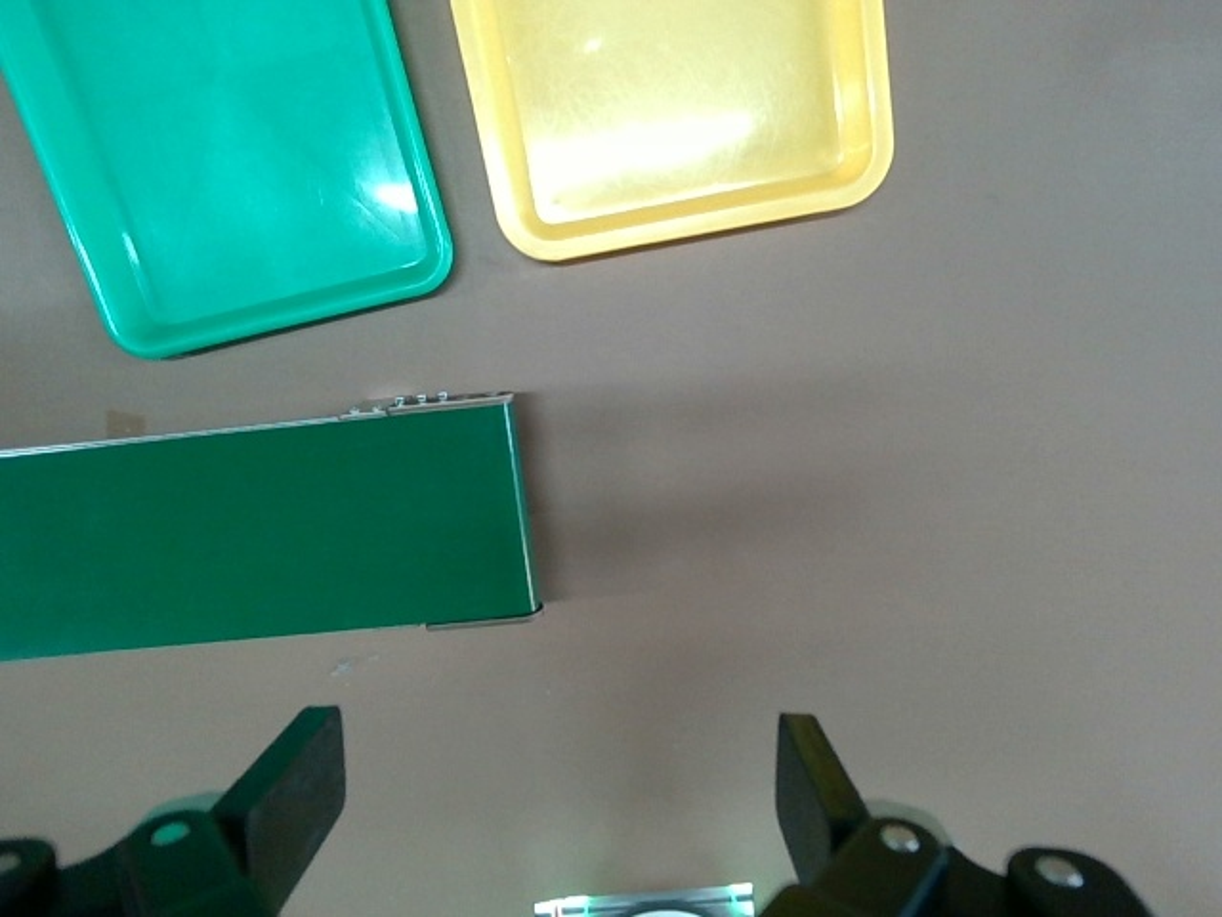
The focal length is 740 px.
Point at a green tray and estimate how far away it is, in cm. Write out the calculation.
Position in the image: (231, 172)
Edge pixels: (50, 187), (413, 99)
Size in the image = sqrt((413 - 50)^2 + (187 - 99)^2) = 374 px
Physical size: about 25.2 cm
Depth = focal length * physical size / size in the image = 740 * 25.2 / 374 = 49.9 cm
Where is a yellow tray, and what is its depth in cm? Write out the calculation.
Position in the image: (669, 115)
Edge pixels: (476, 130), (892, 130)
Size in the image = 892 - 476 = 416 px
Physical size: about 27.3 cm
Depth = focal length * physical size / size in the image = 740 * 27.3 / 416 = 48.6 cm
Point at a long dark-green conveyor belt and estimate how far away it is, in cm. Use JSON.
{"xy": [251, 545], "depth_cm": 50.6}
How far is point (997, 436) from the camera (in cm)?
55.7
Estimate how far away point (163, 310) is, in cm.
53.5
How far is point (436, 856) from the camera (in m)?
0.657
